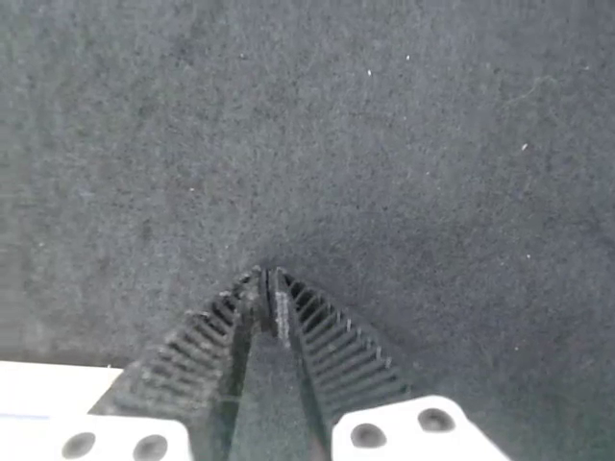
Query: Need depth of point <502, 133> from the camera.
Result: 0.12 metres
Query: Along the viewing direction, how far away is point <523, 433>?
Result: 0.13 metres
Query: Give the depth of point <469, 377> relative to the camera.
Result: 0.13 metres
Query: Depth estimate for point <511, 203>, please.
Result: 0.13 metres
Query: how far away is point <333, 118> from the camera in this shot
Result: 0.12 metres
